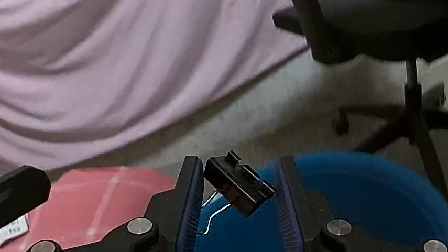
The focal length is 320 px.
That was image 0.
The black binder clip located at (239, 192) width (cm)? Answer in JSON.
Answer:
{"estimate_cm": 1.4}
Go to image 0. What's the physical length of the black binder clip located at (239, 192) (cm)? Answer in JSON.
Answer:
{"estimate_cm": 2.4}
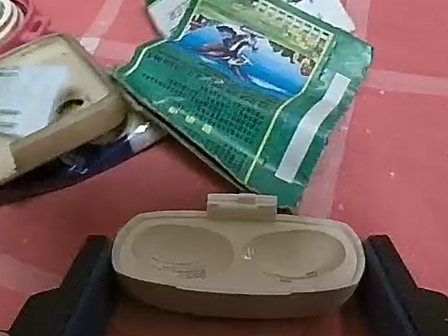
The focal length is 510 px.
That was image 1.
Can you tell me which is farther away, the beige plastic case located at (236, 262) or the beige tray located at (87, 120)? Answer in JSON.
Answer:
{"estimate": "beige tray"}
